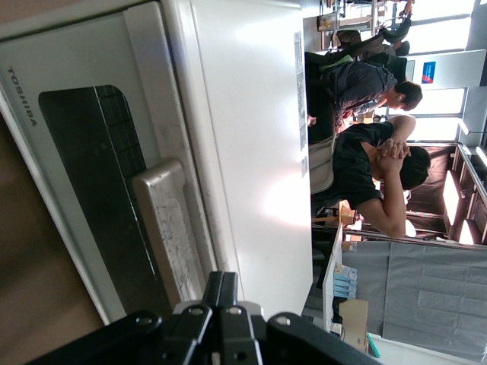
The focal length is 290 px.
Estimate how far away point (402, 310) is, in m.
2.811
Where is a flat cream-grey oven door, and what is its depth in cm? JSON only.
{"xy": [91, 175], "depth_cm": 26.6}
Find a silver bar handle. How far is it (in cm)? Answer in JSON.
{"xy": [171, 228], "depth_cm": 15.8}
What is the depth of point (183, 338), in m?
0.086
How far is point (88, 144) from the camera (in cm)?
25.3
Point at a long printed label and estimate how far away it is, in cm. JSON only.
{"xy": [300, 91], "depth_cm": 29.7}
